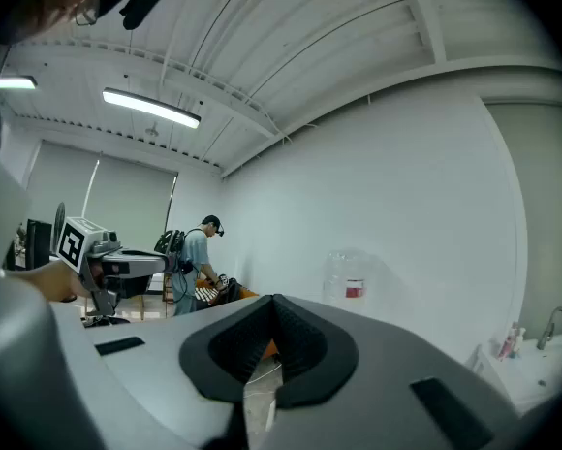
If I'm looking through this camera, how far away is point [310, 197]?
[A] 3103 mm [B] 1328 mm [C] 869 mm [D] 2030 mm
B

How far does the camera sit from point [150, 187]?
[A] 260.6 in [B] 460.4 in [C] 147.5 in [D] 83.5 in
D

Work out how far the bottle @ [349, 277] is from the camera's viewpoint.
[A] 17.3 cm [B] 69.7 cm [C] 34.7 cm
B

